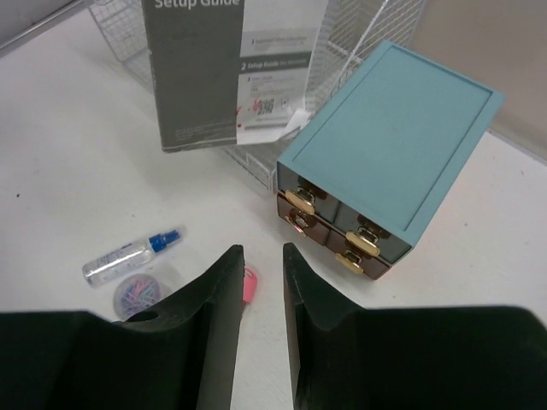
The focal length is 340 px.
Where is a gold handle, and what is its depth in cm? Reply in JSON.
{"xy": [354, 238], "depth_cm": 35.6}
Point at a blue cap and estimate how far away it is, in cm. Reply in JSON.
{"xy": [160, 241], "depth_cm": 45.5}
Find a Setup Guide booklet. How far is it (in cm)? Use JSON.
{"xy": [231, 60], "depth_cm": 32.8}
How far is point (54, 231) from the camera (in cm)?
48.8
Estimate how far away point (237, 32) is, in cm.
31.1
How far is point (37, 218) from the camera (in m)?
0.498
